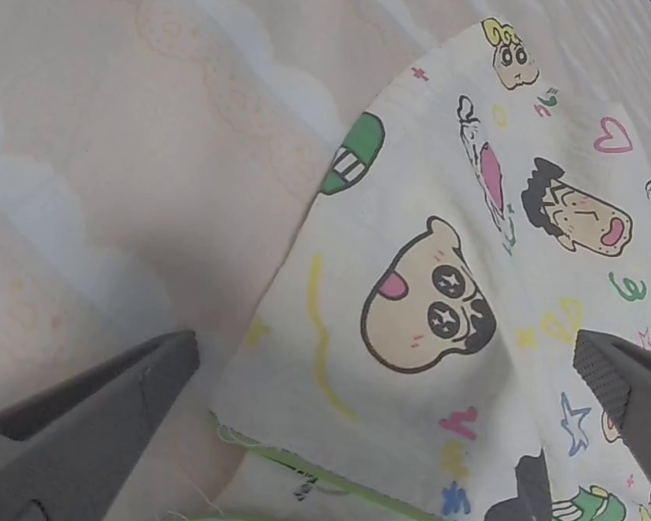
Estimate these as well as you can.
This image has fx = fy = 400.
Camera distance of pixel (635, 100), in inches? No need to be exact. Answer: Roughly 13 in from the viewpoint.
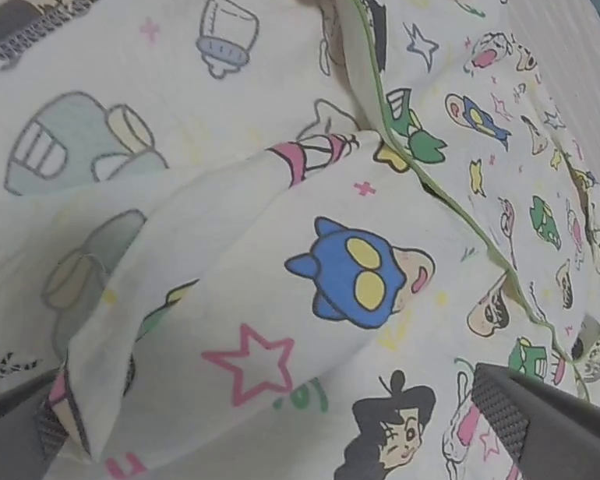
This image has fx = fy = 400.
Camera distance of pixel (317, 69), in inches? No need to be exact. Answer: Roughly 6 in from the viewpoint.
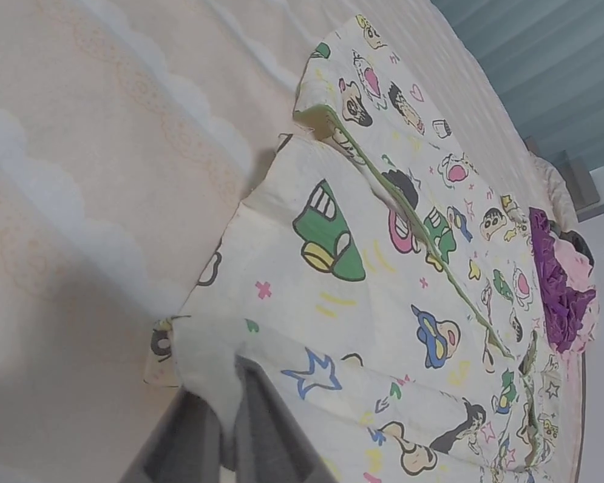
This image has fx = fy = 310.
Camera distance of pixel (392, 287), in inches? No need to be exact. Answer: Roughly 7 in from the viewpoint.
